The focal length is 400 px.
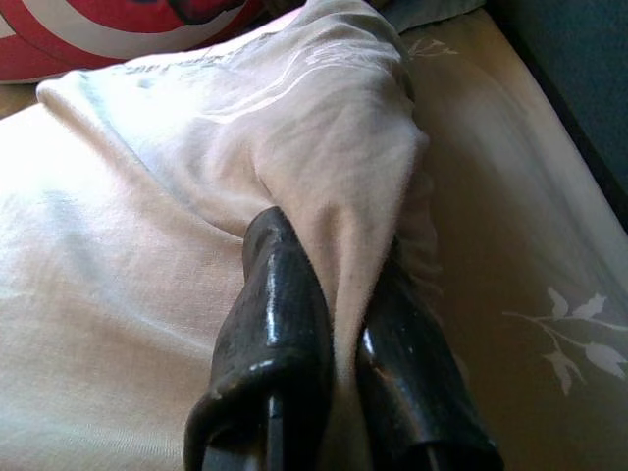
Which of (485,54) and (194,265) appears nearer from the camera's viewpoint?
(194,265)

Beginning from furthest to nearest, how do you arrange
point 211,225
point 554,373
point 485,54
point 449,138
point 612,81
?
point 485,54
point 449,138
point 612,81
point 554,373
point 211,225

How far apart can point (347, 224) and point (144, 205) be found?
0.273ft

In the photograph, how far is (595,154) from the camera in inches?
13.19

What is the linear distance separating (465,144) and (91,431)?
400 mm

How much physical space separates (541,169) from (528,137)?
4.4cm

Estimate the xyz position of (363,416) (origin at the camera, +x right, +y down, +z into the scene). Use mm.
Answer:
(8, 27, 56)

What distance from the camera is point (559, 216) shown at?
1.084 ft

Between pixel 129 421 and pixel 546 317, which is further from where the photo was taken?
pixel 546 317

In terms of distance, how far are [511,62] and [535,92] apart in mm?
64

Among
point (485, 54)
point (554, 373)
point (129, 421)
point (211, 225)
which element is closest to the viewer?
point (129, 421)

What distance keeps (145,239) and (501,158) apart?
363 millimetres

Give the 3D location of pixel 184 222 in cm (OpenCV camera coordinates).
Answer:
(-3.7, -0.3, 11.5)

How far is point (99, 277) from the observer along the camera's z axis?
108 millimetres

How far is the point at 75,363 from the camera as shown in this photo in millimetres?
95

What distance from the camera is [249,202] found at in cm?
10.6

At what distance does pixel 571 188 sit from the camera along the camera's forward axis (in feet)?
1.130

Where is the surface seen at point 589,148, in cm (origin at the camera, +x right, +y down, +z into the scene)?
(24.7, -7.3, 34.3)

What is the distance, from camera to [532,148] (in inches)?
15.02

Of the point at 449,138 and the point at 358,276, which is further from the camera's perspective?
the point at 449,138

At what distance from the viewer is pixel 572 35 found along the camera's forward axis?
0.346 m

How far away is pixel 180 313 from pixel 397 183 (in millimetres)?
62

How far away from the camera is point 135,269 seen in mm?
109
